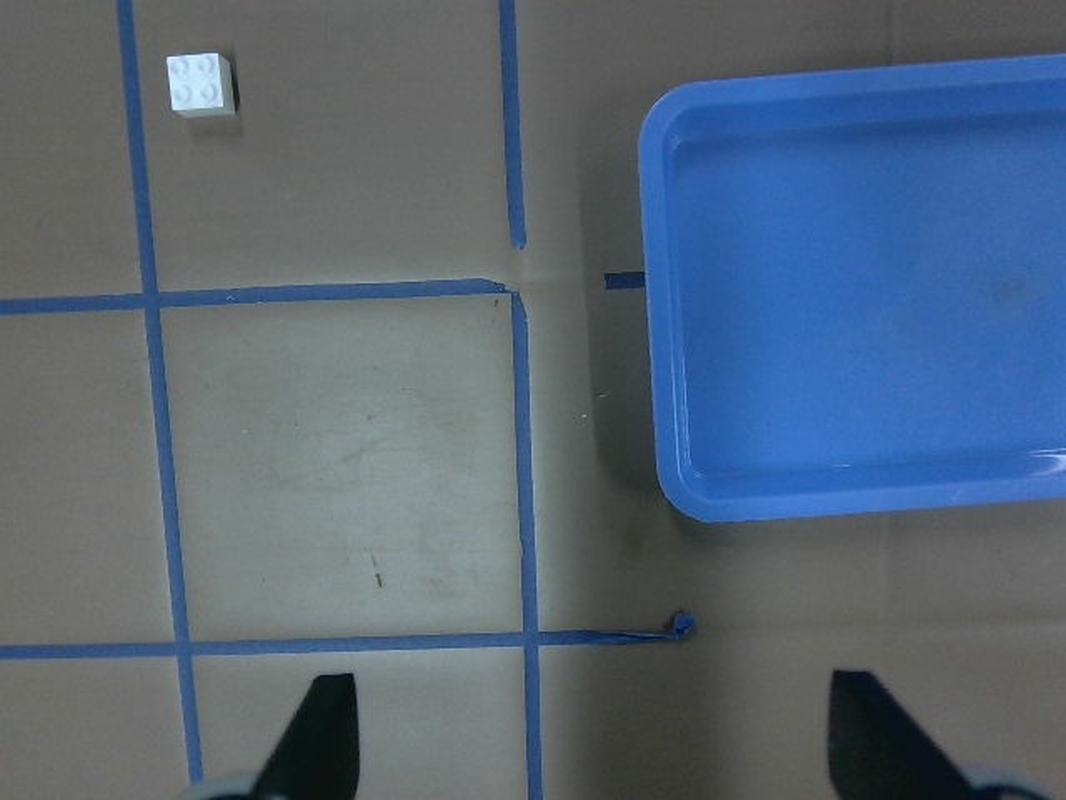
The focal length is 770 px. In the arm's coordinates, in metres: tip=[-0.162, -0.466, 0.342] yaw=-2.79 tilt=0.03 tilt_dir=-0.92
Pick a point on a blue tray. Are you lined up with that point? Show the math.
Blue tray: pixel (856, 229)
Going straight down, the gripper lands at: (565, 445)
Error right in the picture ~ 0.188 m
Error up in the picture ~ 0.137 m
Picture right, in the arm's axes = (cos(yaw), sin(yaw)) = (cos(-2.79), sin(-2.79)) = (-0.939, -0.344)
Picture up, in the arm's axes = (-sin(yaw), cos(yaw)) = (0.344, -0.939)
Move = error right * picture right + error up * picture up = 0.188 * (-0.939, -0.344) + 0.137 * (0.344, -0.939) = (-0.129, -0.193) m
Target = tip + move = (-0.162, -0.466) + (-0.129, -0.193) = (-0.291, -0.659) m
Length of the move = sqrt((-0.129)**2 + (-0.193)**2) = 0.232 m
Lined up (within 0.02 m)? 0.232 >= 0.02, so no
